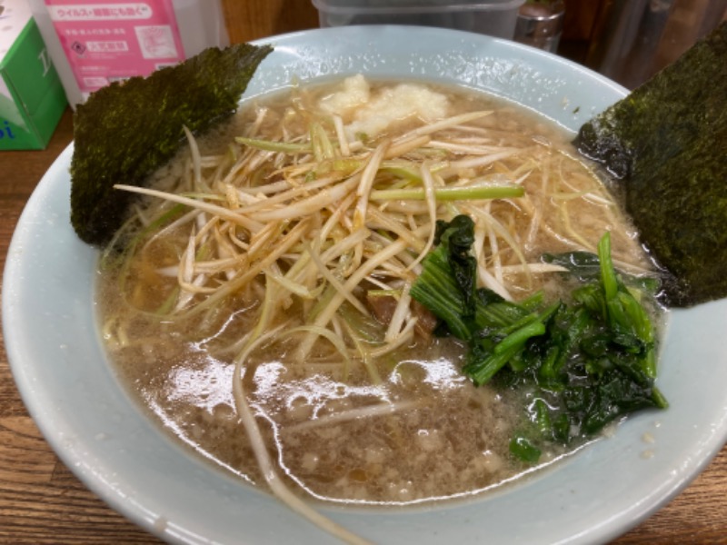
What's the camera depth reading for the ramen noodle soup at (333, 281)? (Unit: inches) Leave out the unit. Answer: 9.8
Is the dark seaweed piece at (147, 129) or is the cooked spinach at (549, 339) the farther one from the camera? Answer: dark seaweed piece
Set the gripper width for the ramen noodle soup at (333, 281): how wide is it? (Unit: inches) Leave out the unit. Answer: 6.1
